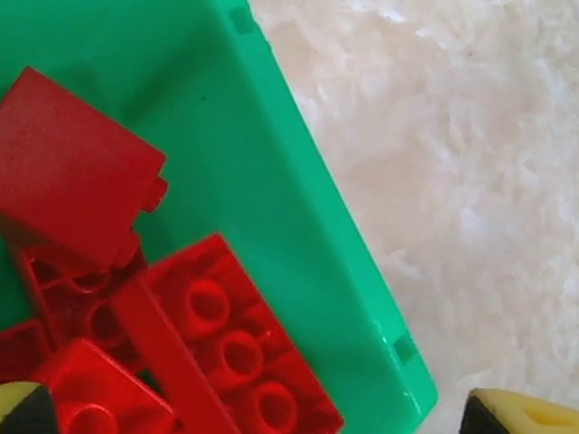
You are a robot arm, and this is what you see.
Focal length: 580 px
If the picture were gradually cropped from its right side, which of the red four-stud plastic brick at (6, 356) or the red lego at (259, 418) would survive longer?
the red four-stud plastic brick
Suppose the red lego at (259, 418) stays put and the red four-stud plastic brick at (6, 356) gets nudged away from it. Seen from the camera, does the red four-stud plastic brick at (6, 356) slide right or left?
left
